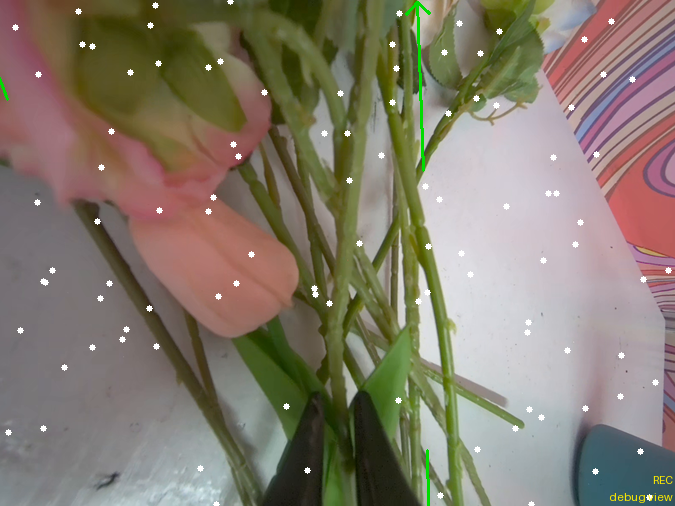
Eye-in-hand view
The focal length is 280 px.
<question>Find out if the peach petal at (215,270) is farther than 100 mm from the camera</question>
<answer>No.</answer>
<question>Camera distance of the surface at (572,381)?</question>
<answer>It's about 306 mm away.</answer>
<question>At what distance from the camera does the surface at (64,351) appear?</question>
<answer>Maybe 86 mm.</answer>
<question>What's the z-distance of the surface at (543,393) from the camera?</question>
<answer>I'd estimate 268 mm.</answer>
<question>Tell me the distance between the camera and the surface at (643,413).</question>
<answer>Maybe 468 mm.</answer>
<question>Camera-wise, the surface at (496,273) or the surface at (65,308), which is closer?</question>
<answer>The surface at (65,308), I think.</answer>
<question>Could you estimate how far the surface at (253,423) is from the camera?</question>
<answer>Its depth is about 116 mm.</answer>
